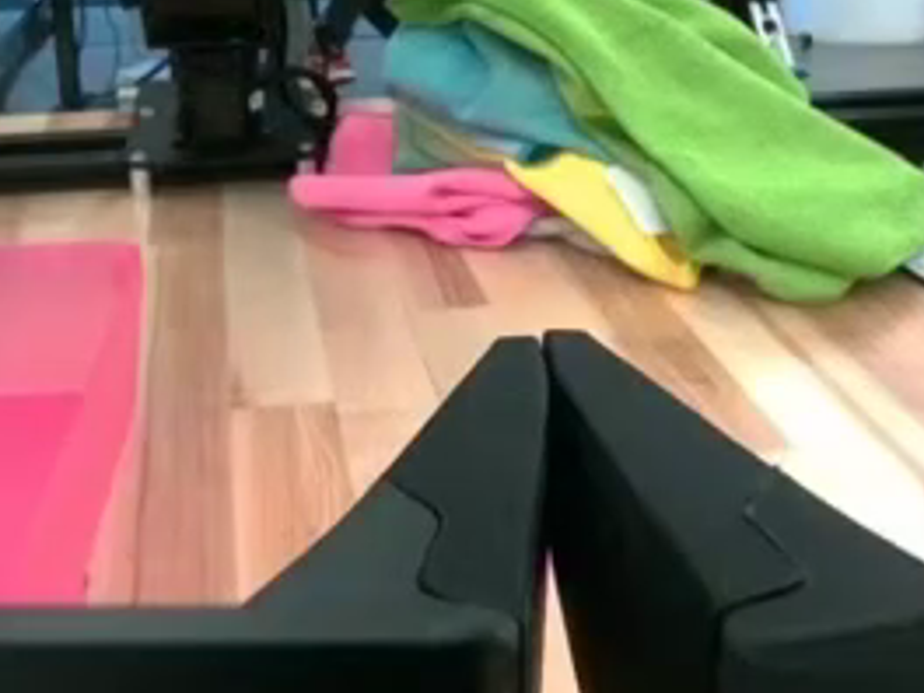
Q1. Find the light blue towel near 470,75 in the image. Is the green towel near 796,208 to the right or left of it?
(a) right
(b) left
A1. (a) right

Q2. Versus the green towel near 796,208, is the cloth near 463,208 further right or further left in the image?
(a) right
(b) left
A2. (b) left

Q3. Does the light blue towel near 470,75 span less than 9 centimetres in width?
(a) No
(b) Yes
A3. (b) Yes

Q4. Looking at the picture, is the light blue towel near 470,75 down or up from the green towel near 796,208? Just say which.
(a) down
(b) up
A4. (b) up

